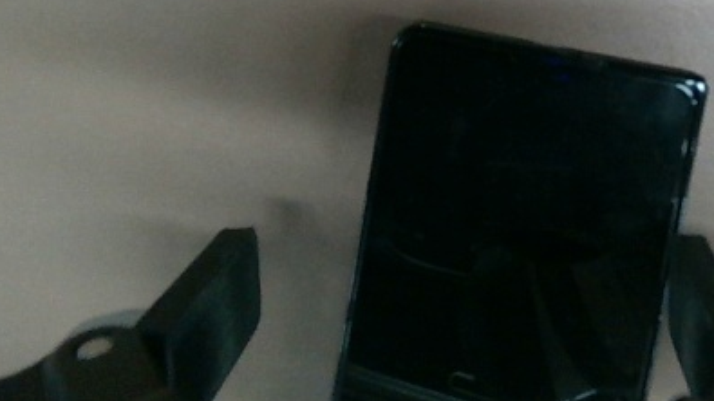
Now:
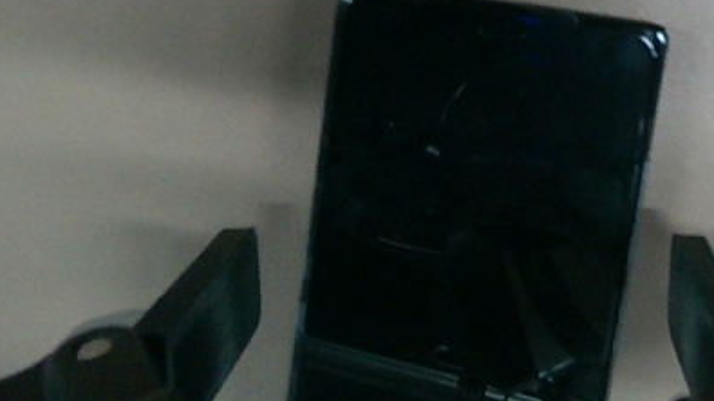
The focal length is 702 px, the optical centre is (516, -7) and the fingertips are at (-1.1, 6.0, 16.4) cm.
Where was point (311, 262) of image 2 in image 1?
[358, 284]
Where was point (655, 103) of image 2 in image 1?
[693, 150]
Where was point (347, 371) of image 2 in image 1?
[385, 396]
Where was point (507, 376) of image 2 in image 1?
out of view
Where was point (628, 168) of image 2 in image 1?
[665, 212]
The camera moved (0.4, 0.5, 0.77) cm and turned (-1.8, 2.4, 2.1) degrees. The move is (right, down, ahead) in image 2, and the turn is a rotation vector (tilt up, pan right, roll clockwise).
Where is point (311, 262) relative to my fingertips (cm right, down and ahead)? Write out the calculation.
Match in image 1: (358, 284)
Lens distortion: small
Without the rotation = (358, 284) rotated by (1.8, -2.4, -2.1) degrees = (339, 267)
Disparity in x = 339 - 311 = 28 px
Pixels from centre = 339 - 516 = -177 px
Depth = (focal length * move right - pixels from centre * move ahead) / disparity = (702 * 0.4 - (-177) * 0.77) / 28 = (280.8 - (-136.29)) / 28 = 417.09 / 28 = 14.9 cm
Right of the camera = (x - centre x) * depth / focal length = (311 - 516) * 14.9 / 702 = -4.4 cm
Down from the camera = (y - centre y) * depth / focal length = (262 - (-7)) * 14.9 / 702 = 5.7 cm
Offset = (right, down, depth) - fingertips = (-4.4, 5.7, 14.9) - (-1.1, 6.0, 16.4) = (-3.3, -0.3, -1.5) cm
Between the fingers? maybe
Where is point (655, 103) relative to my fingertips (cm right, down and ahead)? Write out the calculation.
Match in image 1: (693, 150)
Lens distortion: small
Without the rotation = (693, 150) rotated by (1.8, -2.4, -2.1) degrees = (666, 120)
Disparity in y = 120 - 103 = 17 px
Pixels from centre = 120 - (-7) = 127 px
Depth = (focal length * move down - pixels from centre * move ahead) / disparity = (702 * 0.5 - 127 * 0.77) / 17 = (351 - 97.79) / 17 = 253.21 / 17 = 14.9 cm
Right of the camera = (x - centre x) * depth / focal length = (655 - 516) * 14.9 / 702 = 3.0 cm
Down from the camera = (y - centre y) * depth / focal length = (103 - (-7)) * 14.9 / 702 = 2.3 cm
Offset = (right, down, depth) - fingertips = (3.0, 2.3, 14.9) - (-1.1, 6.0, 16.4) = (4.1, -3.7, -1.5) cm
Between the fingers? no
